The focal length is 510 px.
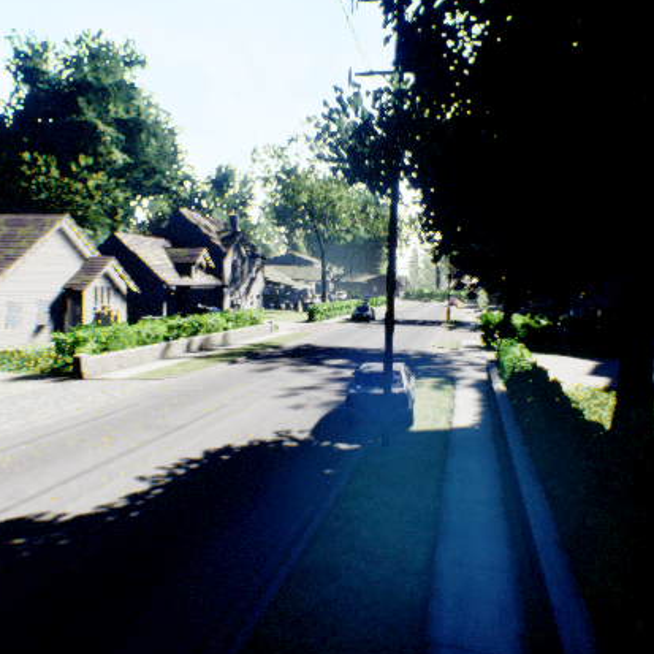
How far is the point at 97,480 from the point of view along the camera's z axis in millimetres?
10544

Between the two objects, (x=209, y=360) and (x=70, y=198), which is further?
(x=70, y=198)

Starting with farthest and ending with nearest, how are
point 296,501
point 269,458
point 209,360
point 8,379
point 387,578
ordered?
point 209,360, point 8,379, point 269,458, point 296,501, point 387,578

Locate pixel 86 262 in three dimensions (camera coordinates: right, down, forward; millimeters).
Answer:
(-15842, -4308, 34501)

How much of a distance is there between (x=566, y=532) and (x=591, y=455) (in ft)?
4.56

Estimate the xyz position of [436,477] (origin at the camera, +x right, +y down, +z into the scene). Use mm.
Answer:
(2336, 3181, 10640)

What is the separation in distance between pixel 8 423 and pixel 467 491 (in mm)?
12224

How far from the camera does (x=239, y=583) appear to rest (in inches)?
279

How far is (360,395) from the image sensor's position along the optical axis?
45.5ft

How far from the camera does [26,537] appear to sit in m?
8.26

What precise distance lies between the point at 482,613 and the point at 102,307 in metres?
36.8

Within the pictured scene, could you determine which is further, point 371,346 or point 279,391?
point 371,346

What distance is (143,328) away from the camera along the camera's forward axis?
82.2ft

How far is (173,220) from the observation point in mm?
54738

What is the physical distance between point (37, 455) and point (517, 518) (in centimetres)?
1041

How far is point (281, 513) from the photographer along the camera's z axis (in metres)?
9.18

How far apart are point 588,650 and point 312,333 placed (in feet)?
120

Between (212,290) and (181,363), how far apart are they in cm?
3039

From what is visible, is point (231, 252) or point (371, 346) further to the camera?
point (231, 252)

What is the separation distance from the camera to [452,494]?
9.78 meters

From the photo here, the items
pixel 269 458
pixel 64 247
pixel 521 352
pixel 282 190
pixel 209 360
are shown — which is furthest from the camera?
pixel 282 190

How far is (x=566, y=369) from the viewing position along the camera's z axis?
84.2ft

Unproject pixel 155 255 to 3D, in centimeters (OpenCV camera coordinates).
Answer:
(-1537, -647, 4684)
